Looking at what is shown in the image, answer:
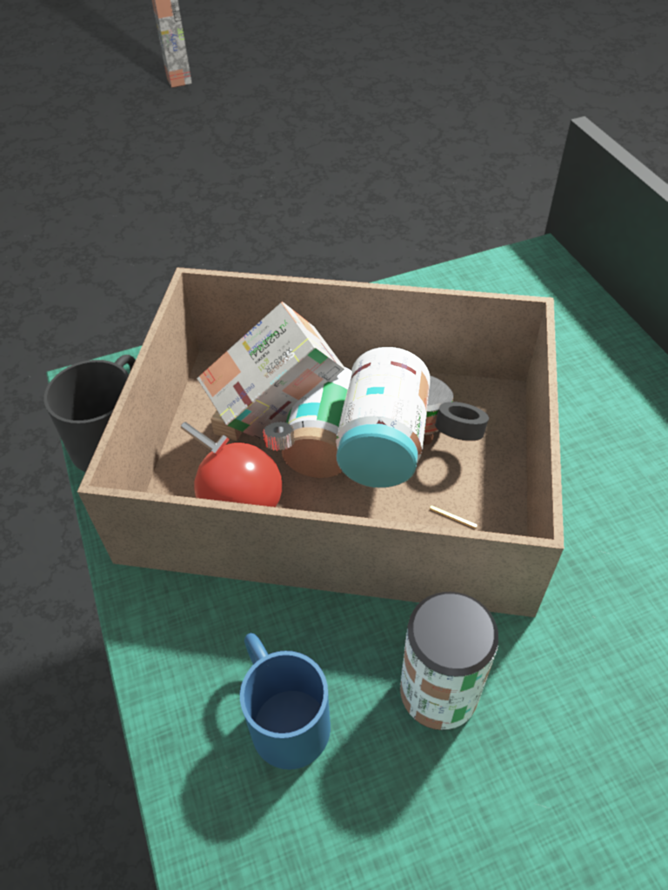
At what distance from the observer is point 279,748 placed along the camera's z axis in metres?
0.56

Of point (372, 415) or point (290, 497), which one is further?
point (290, 497)

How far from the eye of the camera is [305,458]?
0.75 m

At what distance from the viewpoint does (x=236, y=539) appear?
656 mm

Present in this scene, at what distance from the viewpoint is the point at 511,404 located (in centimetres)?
84.0

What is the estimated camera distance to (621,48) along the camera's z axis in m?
2.87

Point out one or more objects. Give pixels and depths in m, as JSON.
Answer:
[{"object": "can", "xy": [447, 659], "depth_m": 0.533}]

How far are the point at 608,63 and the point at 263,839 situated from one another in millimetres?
3008

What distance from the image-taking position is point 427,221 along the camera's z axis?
7.244 feet

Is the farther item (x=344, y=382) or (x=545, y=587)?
(x=344, y=382)

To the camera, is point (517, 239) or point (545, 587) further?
point (517, 239)

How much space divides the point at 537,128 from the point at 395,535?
2.31m

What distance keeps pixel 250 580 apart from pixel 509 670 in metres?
0.25

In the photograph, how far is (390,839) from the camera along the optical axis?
572 millimetres

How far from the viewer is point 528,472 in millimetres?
770

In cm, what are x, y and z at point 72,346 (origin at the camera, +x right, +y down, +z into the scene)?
(-66.2, -25.0, 191.0)

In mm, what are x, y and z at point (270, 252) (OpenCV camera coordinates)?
(-178, -544, 2132)

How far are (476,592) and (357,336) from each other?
327 mm
